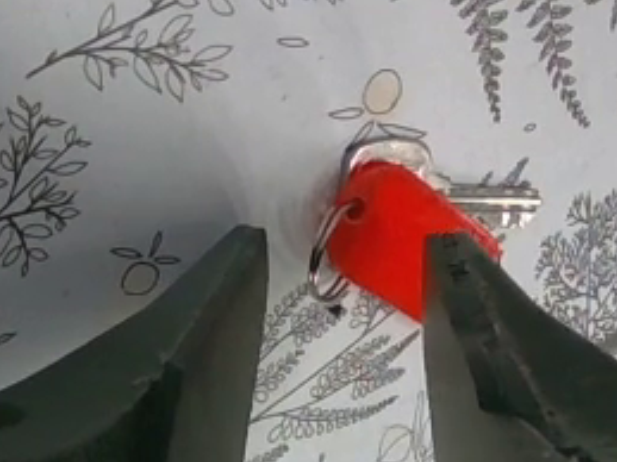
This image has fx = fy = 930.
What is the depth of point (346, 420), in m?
0.17
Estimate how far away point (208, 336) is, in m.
0.10
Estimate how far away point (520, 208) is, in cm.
19.2
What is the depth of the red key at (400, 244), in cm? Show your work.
Real size ≈ 2.2 cm
Opposite edges: (365, 290), (441, 193)
Size in the image = sqrt((441 - 365)^2 + (290 - 193)^2) = 123 px
Depth = focal length * real size / size in the image = 930 * 2.2 / 123 = 16.6 cm
